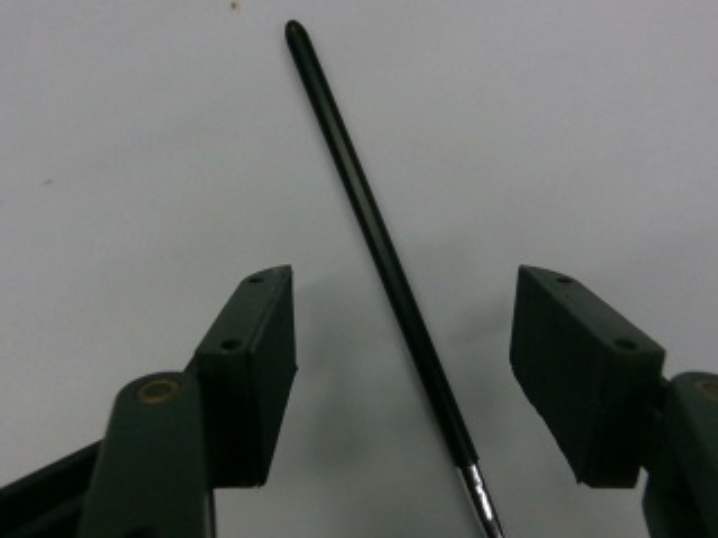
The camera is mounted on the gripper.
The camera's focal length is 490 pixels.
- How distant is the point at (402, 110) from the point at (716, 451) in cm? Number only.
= 10.0
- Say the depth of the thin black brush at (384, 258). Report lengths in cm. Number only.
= 12.4
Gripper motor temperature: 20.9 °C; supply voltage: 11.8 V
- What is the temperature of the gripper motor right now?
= 20.9 °C
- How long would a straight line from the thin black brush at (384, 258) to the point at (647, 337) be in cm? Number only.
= 6.5
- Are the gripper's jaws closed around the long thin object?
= No, the jaws are open on either side of it.
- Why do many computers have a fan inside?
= The fan moves air through the computer to keep its parts from overheating.
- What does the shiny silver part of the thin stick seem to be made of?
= It seems to be made of metal.
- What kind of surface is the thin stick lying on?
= A plain white surface
